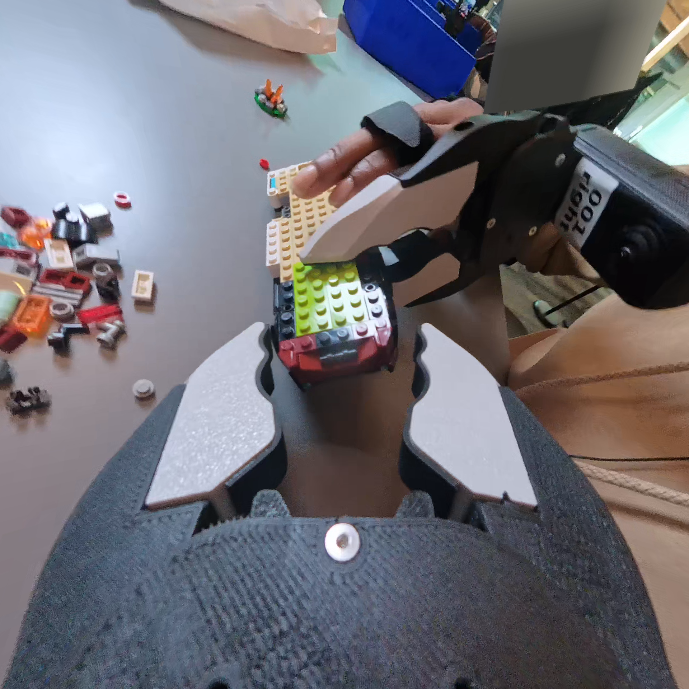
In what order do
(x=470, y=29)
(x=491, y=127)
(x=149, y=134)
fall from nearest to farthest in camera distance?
(x=491, y=127) < (x=149, y=134) < (x=470, y=29)

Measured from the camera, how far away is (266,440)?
0.236ft

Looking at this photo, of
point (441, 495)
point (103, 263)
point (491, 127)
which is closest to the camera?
point (441, 495)

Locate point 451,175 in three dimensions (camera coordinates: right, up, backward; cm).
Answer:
(4.9, 7.7, -13.2)

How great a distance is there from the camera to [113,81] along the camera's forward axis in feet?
0.68

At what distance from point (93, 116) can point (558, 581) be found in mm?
305

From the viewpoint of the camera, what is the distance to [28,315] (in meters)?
0.12

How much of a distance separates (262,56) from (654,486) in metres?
0.52

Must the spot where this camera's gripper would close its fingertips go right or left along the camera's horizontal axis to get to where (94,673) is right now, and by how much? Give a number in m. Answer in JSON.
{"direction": "left", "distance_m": 0.031}

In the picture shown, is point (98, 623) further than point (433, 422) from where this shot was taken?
No

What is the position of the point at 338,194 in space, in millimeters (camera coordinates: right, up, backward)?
(-3, 78, -151)

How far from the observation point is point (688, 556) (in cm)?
14.0

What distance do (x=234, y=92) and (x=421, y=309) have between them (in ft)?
0.88

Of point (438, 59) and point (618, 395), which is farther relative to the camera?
point (438, 59)

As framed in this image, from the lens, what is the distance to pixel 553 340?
0.28 m

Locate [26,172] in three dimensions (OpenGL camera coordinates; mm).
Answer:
(-167, 90, -152)

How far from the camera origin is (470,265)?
18.2cm

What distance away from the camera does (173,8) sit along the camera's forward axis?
0.908 feet

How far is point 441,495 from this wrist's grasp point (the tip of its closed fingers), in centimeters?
9.2

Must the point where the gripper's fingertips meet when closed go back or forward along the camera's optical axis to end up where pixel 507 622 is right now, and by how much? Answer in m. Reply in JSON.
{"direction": "back", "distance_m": 0.103}

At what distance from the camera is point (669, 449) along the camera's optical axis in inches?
6.50

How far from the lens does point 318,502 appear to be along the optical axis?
0.482 feet

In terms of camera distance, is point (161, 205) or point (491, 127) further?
point (161, 205)

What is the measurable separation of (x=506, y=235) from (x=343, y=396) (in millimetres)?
138

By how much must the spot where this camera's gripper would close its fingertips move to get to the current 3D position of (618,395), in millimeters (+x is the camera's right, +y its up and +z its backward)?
(185, -43, -51)

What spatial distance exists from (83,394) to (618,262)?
0.25m

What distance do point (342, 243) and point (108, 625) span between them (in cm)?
13.2
